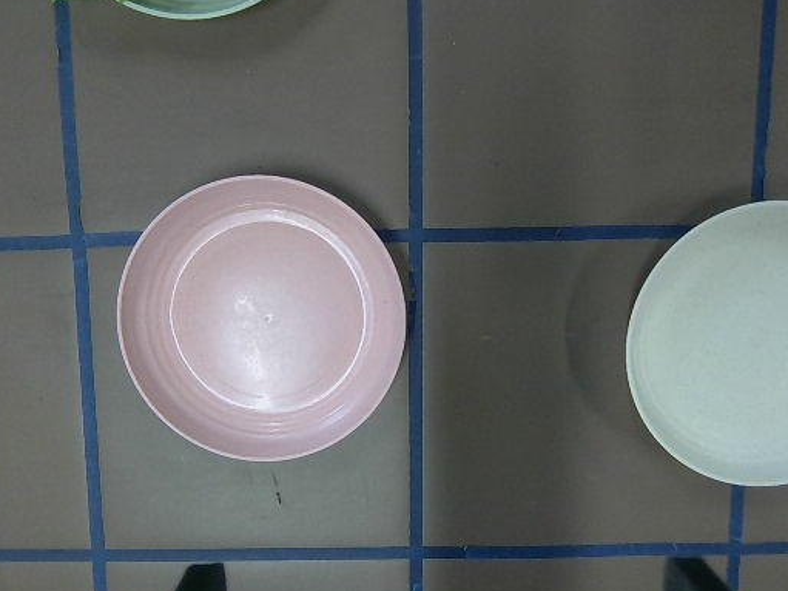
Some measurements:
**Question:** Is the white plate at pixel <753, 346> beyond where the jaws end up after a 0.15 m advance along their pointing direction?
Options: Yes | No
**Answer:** Yes

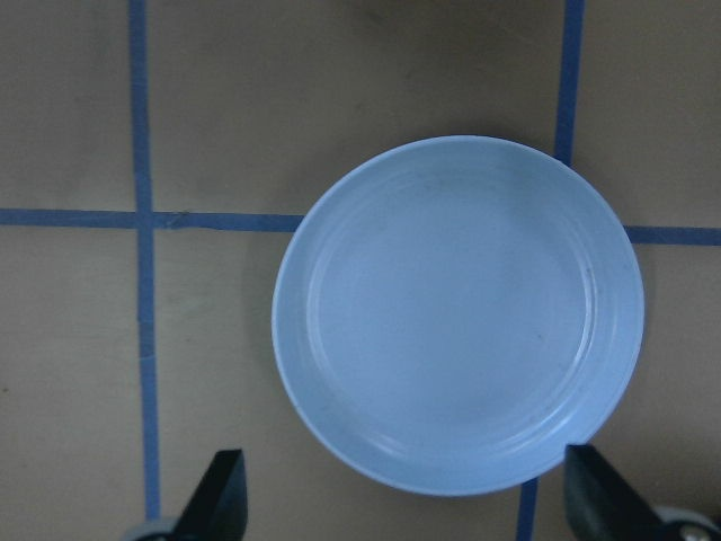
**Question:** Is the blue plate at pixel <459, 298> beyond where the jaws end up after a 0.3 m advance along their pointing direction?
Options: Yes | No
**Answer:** No

